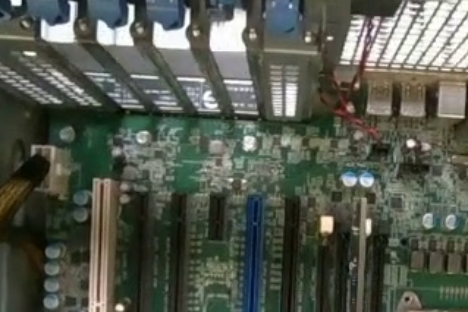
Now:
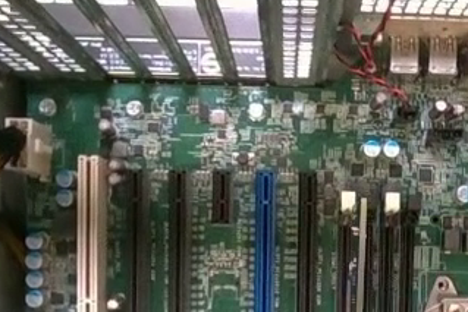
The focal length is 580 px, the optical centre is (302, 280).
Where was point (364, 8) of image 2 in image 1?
[342, 61]
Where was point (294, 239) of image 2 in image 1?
[279, 255]
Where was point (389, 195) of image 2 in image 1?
[363, 220]
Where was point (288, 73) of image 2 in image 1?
[277, 112]
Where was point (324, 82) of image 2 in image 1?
[310, 118]
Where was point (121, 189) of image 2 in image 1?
[129, 208]
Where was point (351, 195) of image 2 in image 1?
[329, 220]
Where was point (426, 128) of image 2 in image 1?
[397, 161]
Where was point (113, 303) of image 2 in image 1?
[120, 307]
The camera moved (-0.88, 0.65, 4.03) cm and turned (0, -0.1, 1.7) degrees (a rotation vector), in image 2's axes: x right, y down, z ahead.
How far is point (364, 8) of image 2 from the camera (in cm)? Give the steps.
In image 1: (342, 61)
Lens distortion: small
Corrected for the turn = (342, 61) rotated by (0, 0.1, -1.7) degrees = (337, 60)
Disparity in y = 60 − 8 = 52 px
Pixels from centre = 60 − 280 = -220 px
Depth = (focal length × move down − pixels from centre × move ahead) ÷ disparity = (580 × 0.65 − (-220) × 4.03) ÷ 52 = (377 − (-886.6)) ÷ 52 = 1263.6 ÷ 52 = 24.3 cm
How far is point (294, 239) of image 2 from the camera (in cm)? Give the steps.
In image 1: (279, 255)
Lens distortion: small
Corrected for the turn = (279, 255) rotated by (0, 0.1, -1.7) degrees = (279, 256)
Disparity in y = 256 − 239 = 17 px
Pixels from centre = 256 − 280 = -24 px
Depth = (focal length × move down − pixels from centre × move ahead) ÷ disparity = (580 × 0.65 − (-24) × 4.03) ÷ 17 = (377 − (-96.72)) ÷ 17 = 473.72 ÷ 17 = 27.9 cm
